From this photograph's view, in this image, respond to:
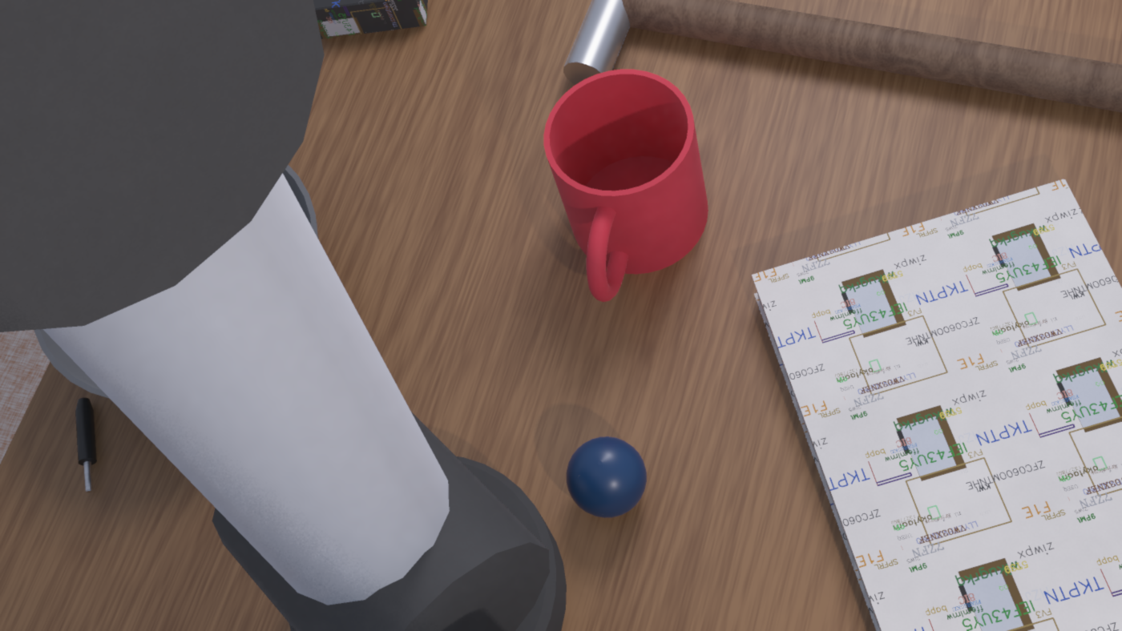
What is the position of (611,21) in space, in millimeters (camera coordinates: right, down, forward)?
(30, -172, 788)

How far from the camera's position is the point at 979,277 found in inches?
26.56

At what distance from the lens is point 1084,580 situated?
0.600 m

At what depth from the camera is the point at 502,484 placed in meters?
0.658

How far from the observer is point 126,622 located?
0.700 meters

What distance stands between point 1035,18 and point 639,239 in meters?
0.269

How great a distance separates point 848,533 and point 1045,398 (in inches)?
4.53

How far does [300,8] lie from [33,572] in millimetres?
535

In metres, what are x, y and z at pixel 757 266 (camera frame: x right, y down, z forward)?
(0.106, -0.026, 0.726)

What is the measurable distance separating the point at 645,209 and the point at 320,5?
0.278 meters

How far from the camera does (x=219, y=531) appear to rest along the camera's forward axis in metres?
0.589

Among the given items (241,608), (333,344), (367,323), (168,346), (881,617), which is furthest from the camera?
(367,323)

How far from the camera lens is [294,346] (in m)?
0.388

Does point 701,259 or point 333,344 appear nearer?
point 333,344

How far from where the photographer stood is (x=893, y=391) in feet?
2.153

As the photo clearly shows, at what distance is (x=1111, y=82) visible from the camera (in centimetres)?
70.9

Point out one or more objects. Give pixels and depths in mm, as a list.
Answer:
- mug (626, 152): 762 mm

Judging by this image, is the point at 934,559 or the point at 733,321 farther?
the point at 733,321
